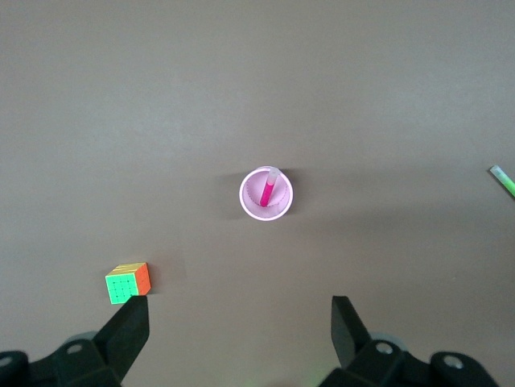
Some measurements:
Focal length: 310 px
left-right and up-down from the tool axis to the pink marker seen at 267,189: Right: 0.02 m, then up: 0.04 m.
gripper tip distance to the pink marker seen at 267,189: 0.41 m.
